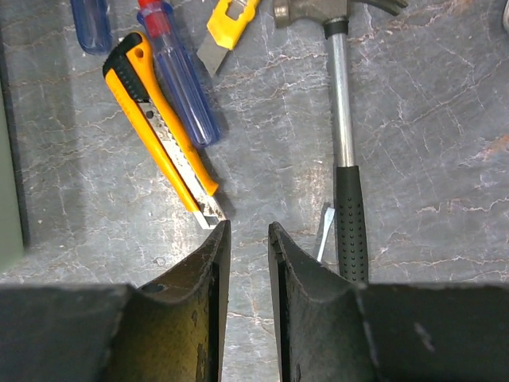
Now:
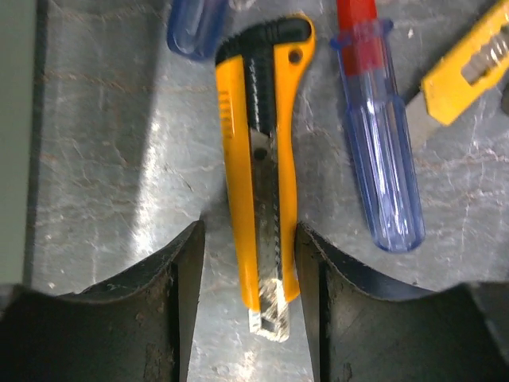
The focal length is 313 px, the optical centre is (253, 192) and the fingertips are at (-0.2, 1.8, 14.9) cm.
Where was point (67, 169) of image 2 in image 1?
[33, 140]
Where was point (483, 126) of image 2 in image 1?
[270, 41]
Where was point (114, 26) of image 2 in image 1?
[39, 48]
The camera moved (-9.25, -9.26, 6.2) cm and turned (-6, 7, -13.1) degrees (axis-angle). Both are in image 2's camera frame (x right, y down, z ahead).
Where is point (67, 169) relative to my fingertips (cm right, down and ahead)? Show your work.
In image 1: (33, 140)
Lens distortion: small
Corrected for the turn = (33, 140) rotated by (6, -7, 13.1) degrees = (-14, 38)
Shift in y = 38 - 169 = -131 px
Pixels from centre = 38 - 192 = -154 px
Depth = (focal length × move down - pixels from centre × move ahead) / shift = (313 × (-9.26) - (-154) × 6.2) / (-131) = (-2898.38 - (-954.8)) / (-131) = -1943.58 / (-131) = 14.8 cm
Right of the camera = (x - centre x) × depth / focal length = (67 - 253) × 14.8 / 313 = -8.8 cm
Down from the camera = (y - centre y) × depth / focal length = (169 - 192) × 14.8 / 313 = -1.1 cm
From the fingertips = (right, down, depth) - fingertips = (-8.8, -1.1, 14.8) - (-0.2, 1.8, 14.9) = (-8.6, -2.9, -0.1) cm
Would the fingertips close on that exact spot? no
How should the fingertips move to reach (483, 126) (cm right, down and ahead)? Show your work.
In image 1: (270, 41)
Lens distortion: small
Corrected for the turn = (270, 41) rotated by (6, -7, 13.1) degrees = (271, 4)
Shift in x = 271 - 483 = -212 px
Pixels from centre = 271 - 253 = 18 px
Depth = (focal length × move right - pixels from centre × move ahead) / shift = (313 × (-9.25) - 18 × 6.2) / (-212) = (-2895.25 - 111.6) / (-212) = -3006.85 / (-212) = 14.2 cm
Right of the camera ≈ 10.6 cm
Down from the camera ≈ -3.0 cm
From the fingertips = (right, down, depth) - fingertips = (10.6, -3.0, 14.2) - (-0.2, 1.8, 14.9) = (10.8, -4.8, -0.7) cm
Would the fingertips close on that exact spot? no
